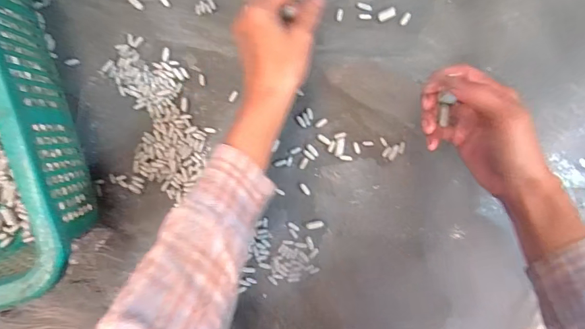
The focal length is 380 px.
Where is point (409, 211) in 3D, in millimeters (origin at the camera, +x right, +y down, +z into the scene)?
(125, 50, 406)

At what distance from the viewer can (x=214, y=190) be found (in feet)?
0.909

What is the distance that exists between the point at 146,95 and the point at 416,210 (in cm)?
30.8

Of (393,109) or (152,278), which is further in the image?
(393,109)

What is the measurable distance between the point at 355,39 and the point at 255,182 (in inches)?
8.24

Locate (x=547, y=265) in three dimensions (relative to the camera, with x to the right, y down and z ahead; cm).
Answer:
(19.2, 7.6, 28.4)

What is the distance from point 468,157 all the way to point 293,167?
0.177 metres

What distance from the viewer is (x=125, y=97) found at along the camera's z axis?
0.407 m

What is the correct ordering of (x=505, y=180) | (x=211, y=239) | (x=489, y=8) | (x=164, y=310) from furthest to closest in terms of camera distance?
1. (x=489, y=8)
2. (x=505, y=180)
3. (x=211, y=239)
4. (x=164, y=310)

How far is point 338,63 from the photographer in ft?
1.335

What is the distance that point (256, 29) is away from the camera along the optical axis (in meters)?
0.316

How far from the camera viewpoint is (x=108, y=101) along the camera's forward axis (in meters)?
0.406

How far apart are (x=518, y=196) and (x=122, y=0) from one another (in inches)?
16.23

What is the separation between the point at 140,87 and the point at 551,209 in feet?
1.282

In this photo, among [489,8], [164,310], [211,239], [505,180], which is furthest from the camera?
[489,8]

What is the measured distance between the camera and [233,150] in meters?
0.290

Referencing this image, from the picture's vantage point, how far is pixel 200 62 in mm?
408

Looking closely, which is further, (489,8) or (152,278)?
(489,8)

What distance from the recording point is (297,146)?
419 millimetres

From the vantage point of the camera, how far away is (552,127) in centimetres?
34.8

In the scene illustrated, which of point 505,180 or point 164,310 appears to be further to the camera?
point 505,180

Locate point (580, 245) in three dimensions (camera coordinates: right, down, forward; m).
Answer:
(0.210, 0.059, 0.275)

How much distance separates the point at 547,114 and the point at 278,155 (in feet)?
0.869
